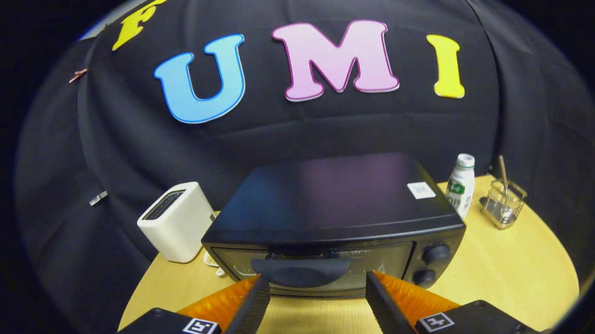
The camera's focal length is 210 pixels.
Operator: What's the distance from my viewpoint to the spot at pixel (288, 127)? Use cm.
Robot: around 60.3 cm
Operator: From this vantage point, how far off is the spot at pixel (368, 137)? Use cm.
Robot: around 59.4 cm
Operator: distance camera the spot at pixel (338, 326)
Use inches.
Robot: around 8.0 in
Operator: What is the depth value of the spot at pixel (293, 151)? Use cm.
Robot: around 62.9 cm
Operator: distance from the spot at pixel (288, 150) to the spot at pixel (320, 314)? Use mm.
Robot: around 505 mm
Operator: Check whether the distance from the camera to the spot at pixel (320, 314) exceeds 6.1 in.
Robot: yep
